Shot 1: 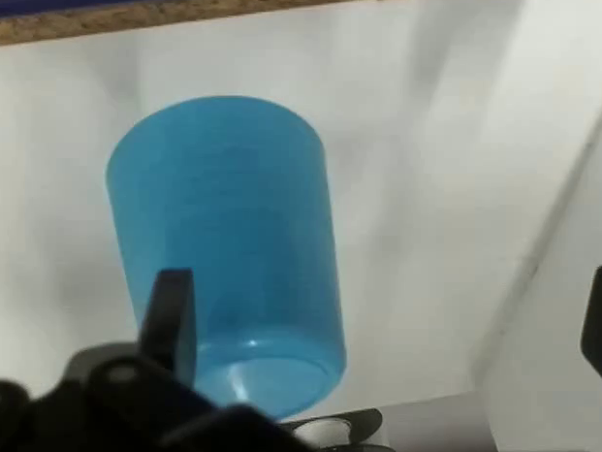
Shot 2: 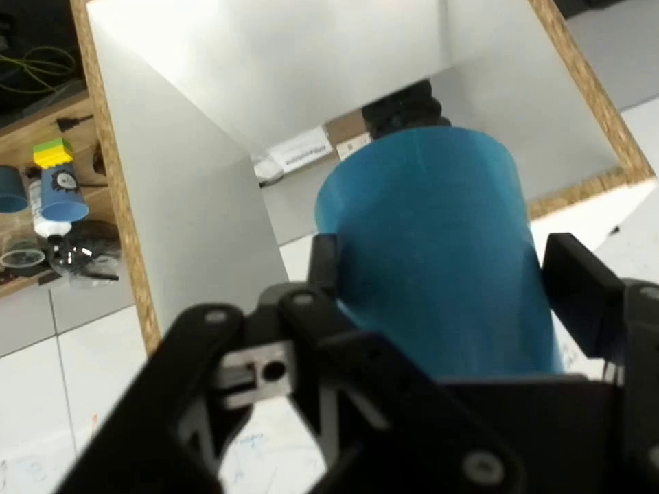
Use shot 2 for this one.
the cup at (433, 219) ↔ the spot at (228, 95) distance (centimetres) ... 42.4
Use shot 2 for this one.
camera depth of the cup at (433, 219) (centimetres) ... 14.6
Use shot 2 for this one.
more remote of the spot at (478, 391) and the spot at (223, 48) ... spot at (223, 48)
